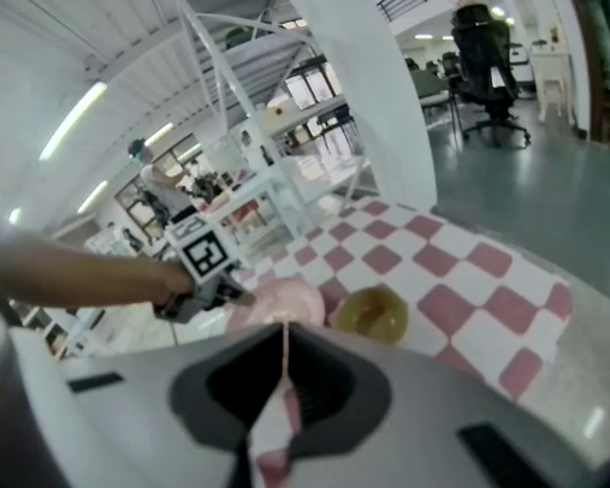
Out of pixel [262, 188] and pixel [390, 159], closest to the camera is pixel [390, 159].
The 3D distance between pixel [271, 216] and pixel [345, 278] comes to 8 ft.
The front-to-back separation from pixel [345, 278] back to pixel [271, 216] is 8 ft.
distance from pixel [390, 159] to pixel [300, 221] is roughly 4 ft
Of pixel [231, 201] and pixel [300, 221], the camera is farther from pixel [300, 221].
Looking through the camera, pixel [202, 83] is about 4 ft away.
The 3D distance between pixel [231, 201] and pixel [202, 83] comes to 4 ft.
